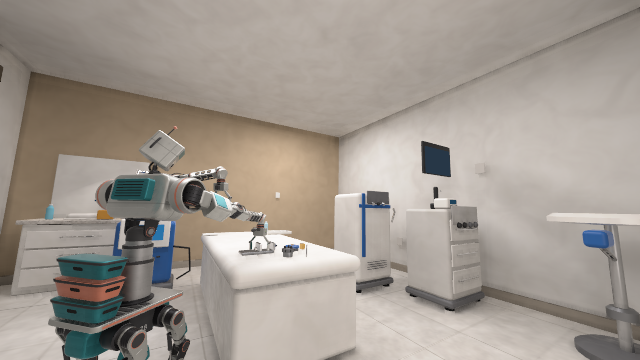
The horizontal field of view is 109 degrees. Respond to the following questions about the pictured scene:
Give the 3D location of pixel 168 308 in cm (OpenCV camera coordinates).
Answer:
(-85.5, 72.6, 130.8)

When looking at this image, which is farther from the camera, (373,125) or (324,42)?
(373,125)

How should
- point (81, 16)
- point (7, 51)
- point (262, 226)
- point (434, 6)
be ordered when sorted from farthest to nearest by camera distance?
point (7, 51)
point (81, 16)
point (434, 6)
point (262, 226)

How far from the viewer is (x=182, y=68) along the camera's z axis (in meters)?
3.264

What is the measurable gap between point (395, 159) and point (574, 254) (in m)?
2.683

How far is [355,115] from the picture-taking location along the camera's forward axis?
477.7 centimetres

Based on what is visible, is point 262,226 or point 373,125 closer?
point 262,226

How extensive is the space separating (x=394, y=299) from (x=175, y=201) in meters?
2.666

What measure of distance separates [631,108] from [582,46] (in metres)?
0.819

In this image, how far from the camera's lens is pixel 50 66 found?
3.277 metres

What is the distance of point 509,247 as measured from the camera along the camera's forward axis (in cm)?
285.9

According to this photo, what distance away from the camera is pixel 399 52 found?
9.338 feet

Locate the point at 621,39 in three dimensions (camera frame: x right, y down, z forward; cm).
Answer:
(291.3, -135.8, 223.9)

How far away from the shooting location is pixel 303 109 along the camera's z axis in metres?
4.536

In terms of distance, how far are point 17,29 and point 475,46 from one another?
521.0cm

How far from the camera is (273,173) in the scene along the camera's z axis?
5.188 meters

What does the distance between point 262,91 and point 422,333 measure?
3848 millimetres

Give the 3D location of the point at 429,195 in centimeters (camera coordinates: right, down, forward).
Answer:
(181.2, 25.7, 383.4)

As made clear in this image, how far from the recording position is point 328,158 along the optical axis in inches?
236.16

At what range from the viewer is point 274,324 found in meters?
1.480

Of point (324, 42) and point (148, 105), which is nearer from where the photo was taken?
point (324, 42)

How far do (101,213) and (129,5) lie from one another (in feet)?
8.573

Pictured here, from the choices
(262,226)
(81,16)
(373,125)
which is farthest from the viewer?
(373,125)
